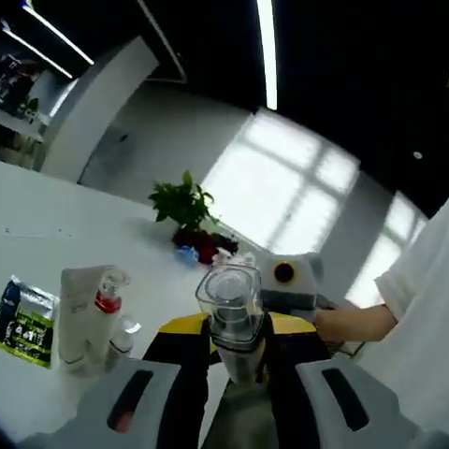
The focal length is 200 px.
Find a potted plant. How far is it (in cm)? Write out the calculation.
Position in the image: (181, 203)
Endpoints: (171, 184), (211, 260)
Apparent size = sqrt((211 - 171)^2 + (260 - 184)^2) = 86 px
True size ≈ 47.1 cm
Depth = focal length * true size / apparent size = 200 * 47.1 / 86 = 109.5 cm
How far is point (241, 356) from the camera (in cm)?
9.9
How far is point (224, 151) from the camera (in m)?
2.449
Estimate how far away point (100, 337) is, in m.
0.199
